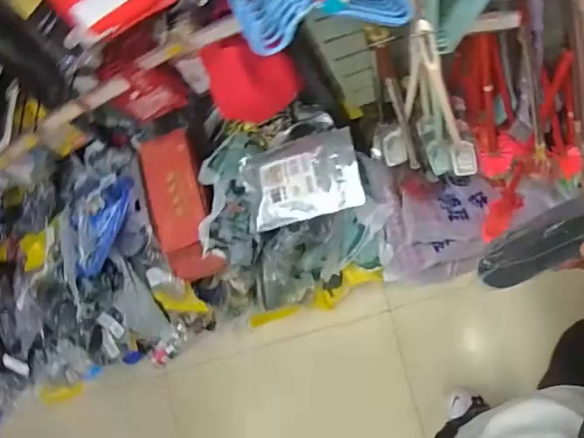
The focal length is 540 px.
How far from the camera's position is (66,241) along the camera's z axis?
55.50 inches

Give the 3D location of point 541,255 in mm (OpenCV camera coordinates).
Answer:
(222, 31, 443)

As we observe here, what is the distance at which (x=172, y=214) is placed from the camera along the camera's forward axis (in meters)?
1.215

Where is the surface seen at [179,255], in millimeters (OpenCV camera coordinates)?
(-271, 80, 1256)

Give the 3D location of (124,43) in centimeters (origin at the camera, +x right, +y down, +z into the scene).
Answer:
(-34.6, -33.4, 97.7)

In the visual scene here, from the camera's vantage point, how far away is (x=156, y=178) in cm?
125.1

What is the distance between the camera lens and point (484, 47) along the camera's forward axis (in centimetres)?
88.2

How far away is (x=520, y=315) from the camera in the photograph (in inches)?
58.56

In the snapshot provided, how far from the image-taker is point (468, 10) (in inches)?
30.16

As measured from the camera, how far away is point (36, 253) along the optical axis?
63.10 inches

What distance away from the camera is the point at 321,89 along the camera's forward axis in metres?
1.166

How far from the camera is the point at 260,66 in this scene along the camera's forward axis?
933 millimetres
